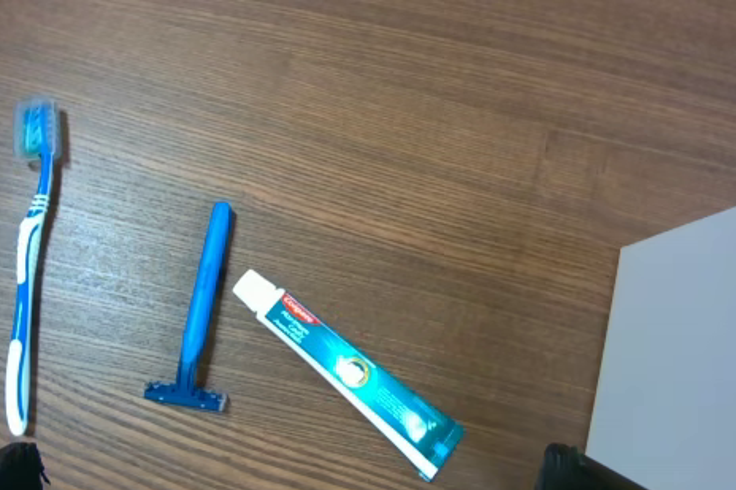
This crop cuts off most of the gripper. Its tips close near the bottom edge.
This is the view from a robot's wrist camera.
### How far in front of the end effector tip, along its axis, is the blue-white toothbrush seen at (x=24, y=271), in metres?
Approximately 0.184m.

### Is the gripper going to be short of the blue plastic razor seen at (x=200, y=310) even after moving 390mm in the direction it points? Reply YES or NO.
NO.

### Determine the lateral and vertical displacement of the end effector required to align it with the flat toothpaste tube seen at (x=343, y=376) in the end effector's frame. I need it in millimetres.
27mm to the right, 85mm down.

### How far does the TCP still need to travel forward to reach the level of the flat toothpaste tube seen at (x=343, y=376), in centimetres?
Approximately 14.6cm.

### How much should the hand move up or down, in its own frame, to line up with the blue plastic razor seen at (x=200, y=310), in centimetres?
5.9cm down.

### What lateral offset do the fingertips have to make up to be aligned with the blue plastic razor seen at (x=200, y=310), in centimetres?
4.8cm to the left.

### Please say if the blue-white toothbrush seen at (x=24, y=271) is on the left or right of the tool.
Left.

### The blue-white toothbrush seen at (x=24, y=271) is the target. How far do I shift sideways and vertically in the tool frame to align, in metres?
0.146m to the left, 0.044m down.

